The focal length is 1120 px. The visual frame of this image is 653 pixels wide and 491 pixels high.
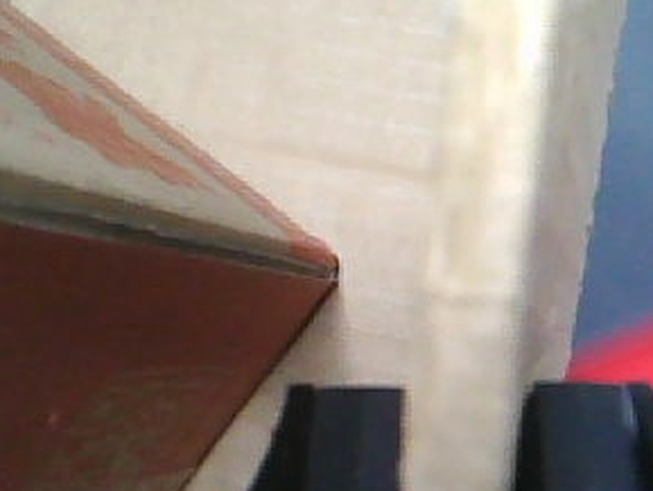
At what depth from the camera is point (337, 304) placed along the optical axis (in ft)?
0.86

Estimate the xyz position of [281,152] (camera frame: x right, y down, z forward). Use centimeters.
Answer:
(-1.1, -2.3, 27.8)

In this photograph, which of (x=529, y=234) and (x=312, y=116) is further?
(x=312, y=116)

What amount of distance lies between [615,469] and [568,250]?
0.125 feet

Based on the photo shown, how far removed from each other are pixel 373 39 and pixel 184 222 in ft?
0.37

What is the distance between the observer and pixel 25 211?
0.14 meters

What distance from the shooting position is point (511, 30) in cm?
10.6

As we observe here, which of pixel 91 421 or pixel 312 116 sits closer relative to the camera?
pixel 91 421

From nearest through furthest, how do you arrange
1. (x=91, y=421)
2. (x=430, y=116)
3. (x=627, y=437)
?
(x=627, y=437), (x=91, y=421), (x=430, y=116)

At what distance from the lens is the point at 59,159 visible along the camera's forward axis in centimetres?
15.4

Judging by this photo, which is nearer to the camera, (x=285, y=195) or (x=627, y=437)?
(x=627, y=437)

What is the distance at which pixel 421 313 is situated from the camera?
0.351 ft

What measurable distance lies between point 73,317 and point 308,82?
134 millimetres

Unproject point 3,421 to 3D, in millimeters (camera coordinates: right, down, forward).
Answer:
(-44, 24, 164)

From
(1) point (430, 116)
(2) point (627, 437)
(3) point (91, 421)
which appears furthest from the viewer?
(1) point (430, 116)

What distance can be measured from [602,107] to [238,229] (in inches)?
3.31

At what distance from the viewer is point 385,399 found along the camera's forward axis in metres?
0.10

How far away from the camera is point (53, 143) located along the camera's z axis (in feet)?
0.52

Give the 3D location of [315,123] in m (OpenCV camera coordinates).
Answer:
(-0.003, -0.030, 0.278)

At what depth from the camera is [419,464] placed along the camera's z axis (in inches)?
4.02

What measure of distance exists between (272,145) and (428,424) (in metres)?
0.18

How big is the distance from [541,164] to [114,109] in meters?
0.15

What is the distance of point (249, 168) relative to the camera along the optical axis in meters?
0.28
